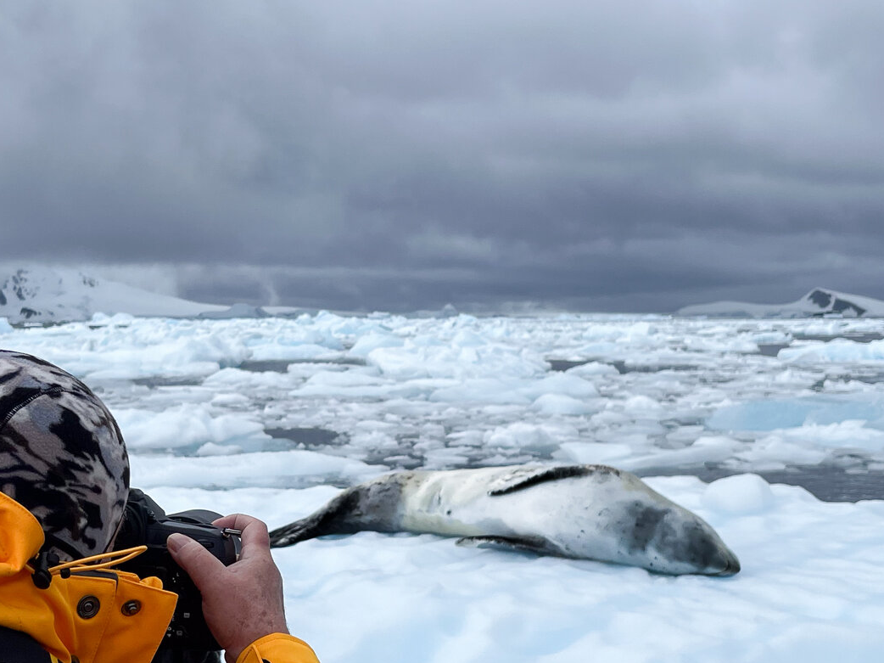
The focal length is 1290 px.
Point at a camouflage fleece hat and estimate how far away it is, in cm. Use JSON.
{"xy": [17, 440], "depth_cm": 99.0}
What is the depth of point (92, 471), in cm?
102.0
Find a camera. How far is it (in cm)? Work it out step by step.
Location: (165, 565)
Edge pixels: (134, 488), (212, 648)
Size in pixels = √((212 − 134)² + (648 − 488)²) = 178 px
Real size ≈ 16.5 cm
Depth = focal length × real size ÷ size in pixels = 1290 × 16.5 ÷ 178 = 119.6 cm
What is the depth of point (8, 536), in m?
0.946
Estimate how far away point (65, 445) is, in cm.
100.4
